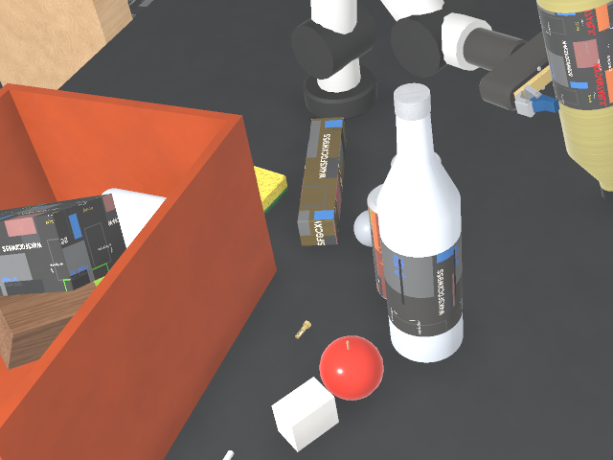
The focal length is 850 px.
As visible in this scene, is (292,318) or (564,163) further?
(564,163)

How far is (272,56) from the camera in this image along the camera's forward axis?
1.369 m

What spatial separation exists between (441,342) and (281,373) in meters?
0.168

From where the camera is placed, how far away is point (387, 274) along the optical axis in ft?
2.682

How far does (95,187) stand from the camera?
101.4cm

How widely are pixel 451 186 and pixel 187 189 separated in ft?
0.784

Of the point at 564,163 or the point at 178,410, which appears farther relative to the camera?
the point at 564,163

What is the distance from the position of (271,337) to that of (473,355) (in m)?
0.216

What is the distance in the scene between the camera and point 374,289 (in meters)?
0.956

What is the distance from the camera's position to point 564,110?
89.7 cm

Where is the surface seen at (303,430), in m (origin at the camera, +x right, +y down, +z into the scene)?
(-0.003, 0.188, 0.800)

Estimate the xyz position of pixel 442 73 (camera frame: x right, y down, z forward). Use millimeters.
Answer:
(201, -233, 1266)

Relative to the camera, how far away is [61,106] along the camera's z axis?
94.0cm

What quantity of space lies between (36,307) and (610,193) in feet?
2.101

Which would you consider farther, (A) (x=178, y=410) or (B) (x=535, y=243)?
(B) (x=535, y=243)

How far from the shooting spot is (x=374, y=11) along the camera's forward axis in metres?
1.432

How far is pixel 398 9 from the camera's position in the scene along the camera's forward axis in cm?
105.2

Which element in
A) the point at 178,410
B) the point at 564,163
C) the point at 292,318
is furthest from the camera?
the point at 564,163

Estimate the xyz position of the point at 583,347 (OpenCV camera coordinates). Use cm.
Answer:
(28.0, 11.8, 85.8)

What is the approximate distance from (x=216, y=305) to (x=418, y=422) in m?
0.233

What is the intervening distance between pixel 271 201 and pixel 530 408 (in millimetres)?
425

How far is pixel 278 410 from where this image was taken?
2.623 feet

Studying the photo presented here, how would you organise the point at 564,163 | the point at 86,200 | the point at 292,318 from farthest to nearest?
the point at 564,163 > the point at 292,318 > the point at 86,200
